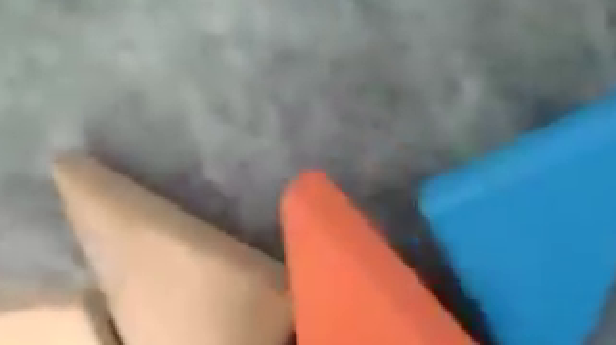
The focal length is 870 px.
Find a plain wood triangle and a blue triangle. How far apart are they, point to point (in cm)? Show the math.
Plain wood triangle: pixel (179, 301), depth ≈ 10.7 cm
Blue triangle: pixel (563, 223), depth ≈ 9.9 cm
Offset in the image plane ≈ 4.7 cm
Depth offset = 10.7 - 9.9 = 0.8 cm
Total distance = √(offset in the image plane² + depth offset²) = √(4.7² + 0.8²) = 4.8 cm
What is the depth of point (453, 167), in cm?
10.3
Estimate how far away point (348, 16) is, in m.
0.097
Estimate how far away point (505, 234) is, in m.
0.100
